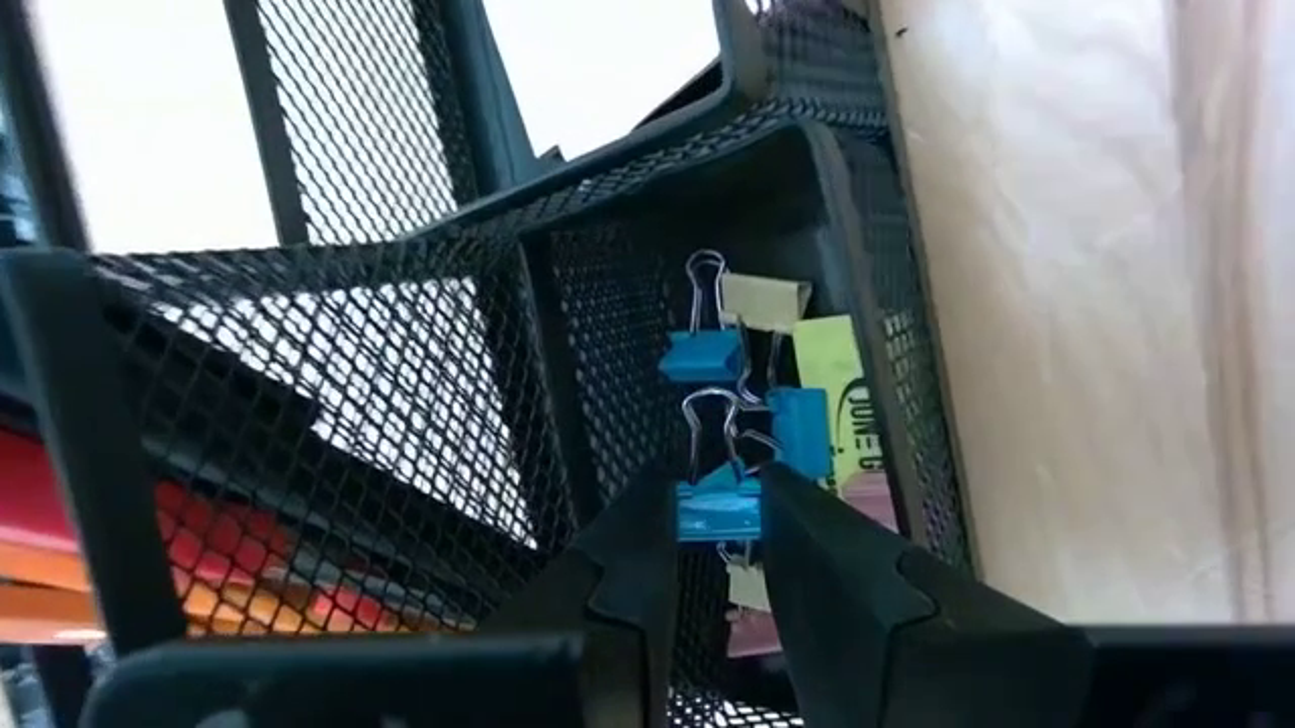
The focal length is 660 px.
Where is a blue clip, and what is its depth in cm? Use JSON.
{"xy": [798, 405], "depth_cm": 12.4}
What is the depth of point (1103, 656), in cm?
3.5
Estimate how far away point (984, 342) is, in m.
0.10
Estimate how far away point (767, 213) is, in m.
0.12
